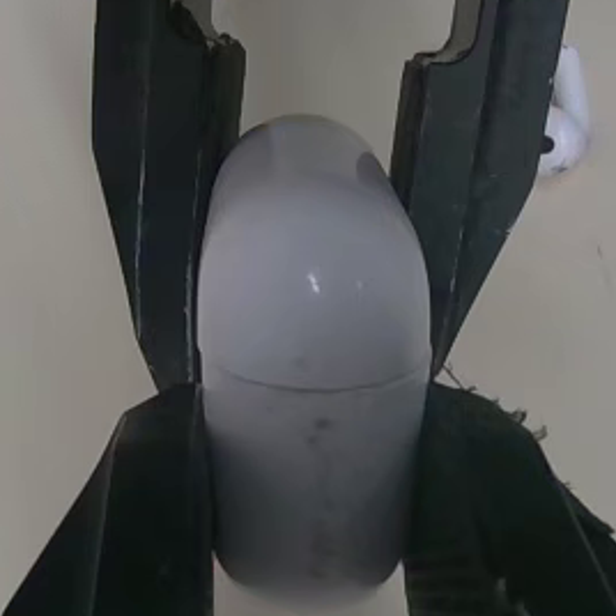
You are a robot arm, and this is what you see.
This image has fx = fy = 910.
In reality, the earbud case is 21 millimeters wide.
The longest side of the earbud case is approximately 47 millimeters.
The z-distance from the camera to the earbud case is 76 millimeters.
